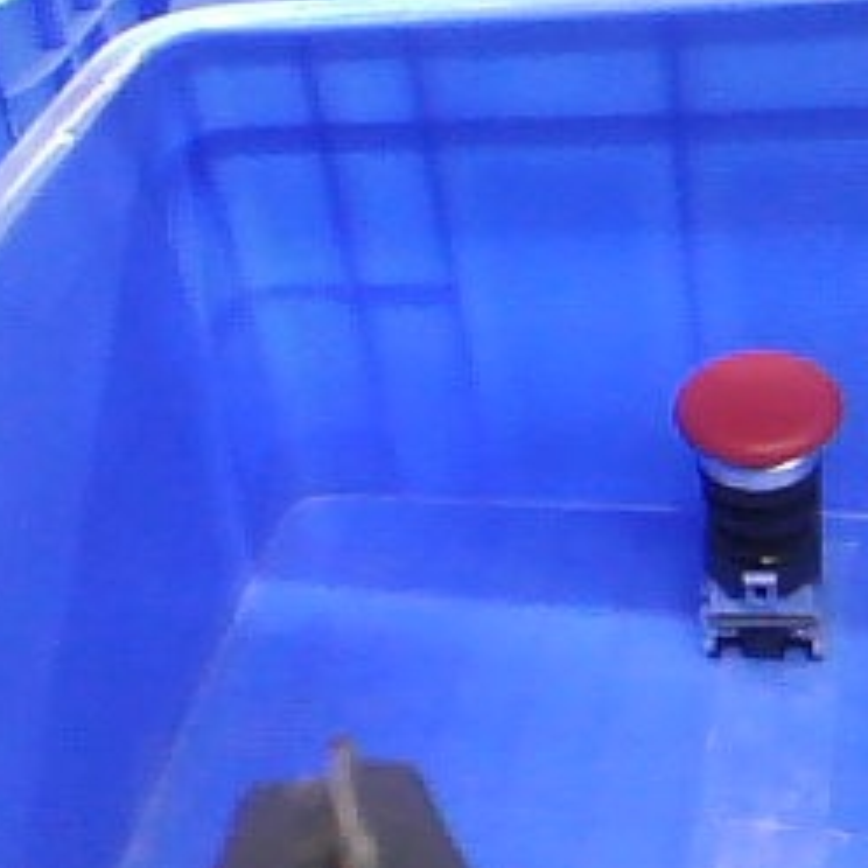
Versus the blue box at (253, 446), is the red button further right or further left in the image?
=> right
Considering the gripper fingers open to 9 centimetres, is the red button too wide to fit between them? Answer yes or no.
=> No.
